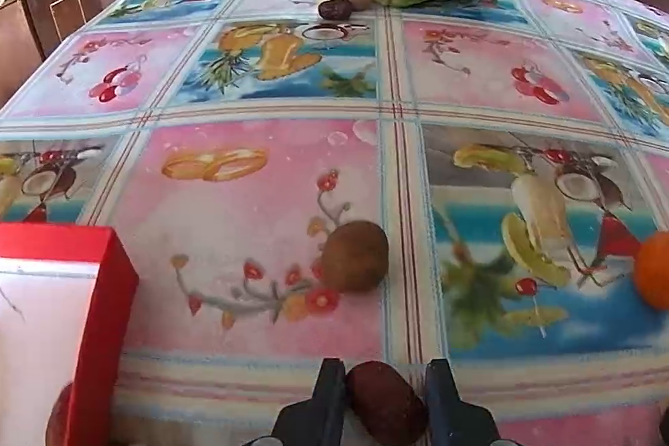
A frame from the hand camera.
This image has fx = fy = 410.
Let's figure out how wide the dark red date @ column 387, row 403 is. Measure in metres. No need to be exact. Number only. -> 0.02
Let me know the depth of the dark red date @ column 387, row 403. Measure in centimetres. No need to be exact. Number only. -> 11
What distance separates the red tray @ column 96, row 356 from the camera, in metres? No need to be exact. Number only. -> 0.10
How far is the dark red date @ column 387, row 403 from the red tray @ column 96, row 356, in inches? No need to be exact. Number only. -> 4
